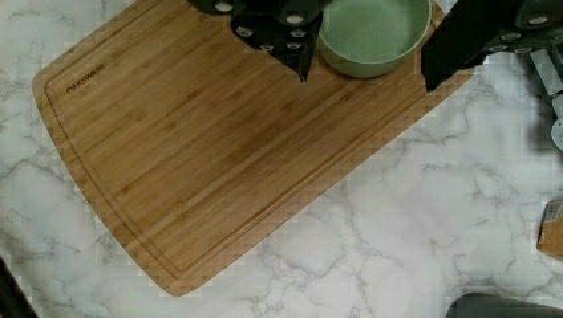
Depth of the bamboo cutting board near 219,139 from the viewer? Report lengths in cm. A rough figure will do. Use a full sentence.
The bamboo cutting board near 219,139 lies at roughly 44cm from the camera.
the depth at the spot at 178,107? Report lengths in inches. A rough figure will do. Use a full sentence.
Looking through the camera, the spot at 178,107 is about 18in away.
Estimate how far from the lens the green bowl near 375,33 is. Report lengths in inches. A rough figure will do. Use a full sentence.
Measured from the camera, the green bowl near 375,33 is 17in away.
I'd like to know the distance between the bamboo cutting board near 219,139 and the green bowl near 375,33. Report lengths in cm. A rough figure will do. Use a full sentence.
The actual distance between the bamboo cutting board near 219,139 and the green bowl near 375,33 is close to 20cm.
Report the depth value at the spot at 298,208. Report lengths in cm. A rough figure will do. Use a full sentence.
Measured from the camera, the spot at 298,208 is 42cm away.
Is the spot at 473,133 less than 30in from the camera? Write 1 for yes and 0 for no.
1
